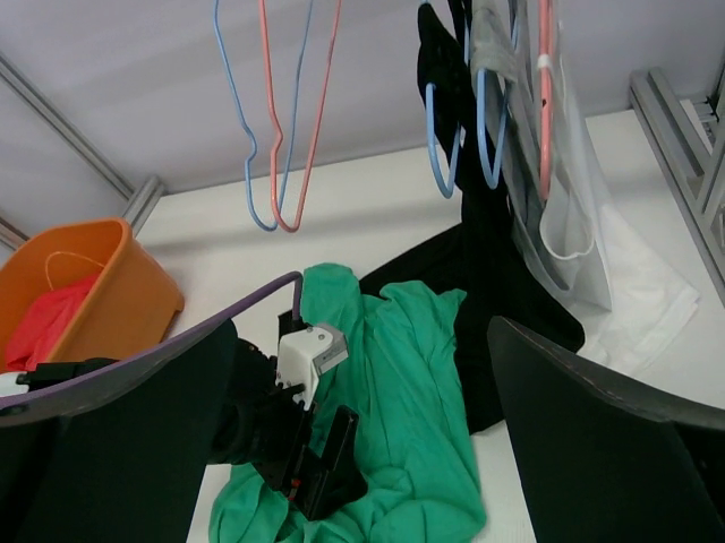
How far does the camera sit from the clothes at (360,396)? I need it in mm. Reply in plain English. Measured from the camera, the clothes at (360,396) is 510 mm away.
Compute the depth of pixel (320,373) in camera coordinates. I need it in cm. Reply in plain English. Along the camera's viewing axis, pixel (320,373) is 39.8 cm out.
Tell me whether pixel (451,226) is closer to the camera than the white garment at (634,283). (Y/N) N
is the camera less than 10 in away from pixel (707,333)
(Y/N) N
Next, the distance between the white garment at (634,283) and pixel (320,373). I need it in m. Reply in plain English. The direct distance between the white garment at (634,283) and pixel (320,373) works out to 0.367 m.
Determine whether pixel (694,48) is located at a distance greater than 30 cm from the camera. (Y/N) Y
